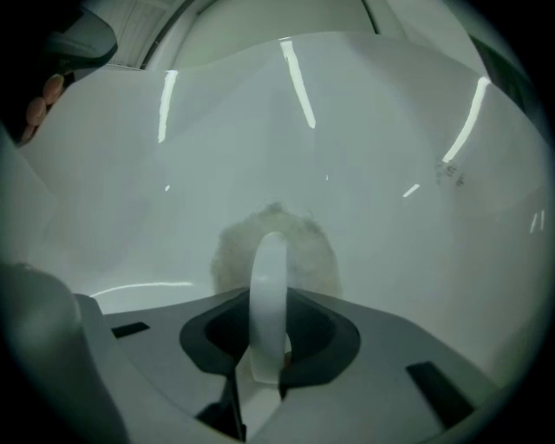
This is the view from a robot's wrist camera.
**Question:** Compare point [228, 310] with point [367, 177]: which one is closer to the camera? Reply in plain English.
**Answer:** Point [228, 310], I think.

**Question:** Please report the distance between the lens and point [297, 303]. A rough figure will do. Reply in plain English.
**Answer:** 8 centimetres.

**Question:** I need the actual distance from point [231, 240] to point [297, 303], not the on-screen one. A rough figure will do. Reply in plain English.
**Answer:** Looks like 9 centimetres.

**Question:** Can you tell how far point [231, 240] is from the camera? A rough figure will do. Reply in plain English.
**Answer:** I'd say 13 centimetres.

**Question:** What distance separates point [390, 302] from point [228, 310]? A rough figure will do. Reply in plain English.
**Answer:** Straight line: 19 centimetres.

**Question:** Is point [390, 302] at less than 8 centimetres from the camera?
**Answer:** No.

